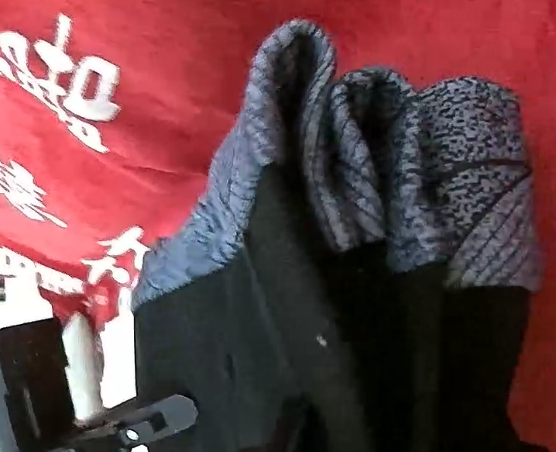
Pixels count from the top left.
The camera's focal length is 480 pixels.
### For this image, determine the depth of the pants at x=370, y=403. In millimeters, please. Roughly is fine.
roughly 98 mm

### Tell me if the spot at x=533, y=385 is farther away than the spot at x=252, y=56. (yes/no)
no

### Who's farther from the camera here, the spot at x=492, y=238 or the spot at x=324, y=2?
the spot at x=324, y=2

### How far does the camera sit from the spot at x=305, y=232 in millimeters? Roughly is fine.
roughly 107 mm

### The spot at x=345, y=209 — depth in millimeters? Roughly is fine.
roughly 109 mm

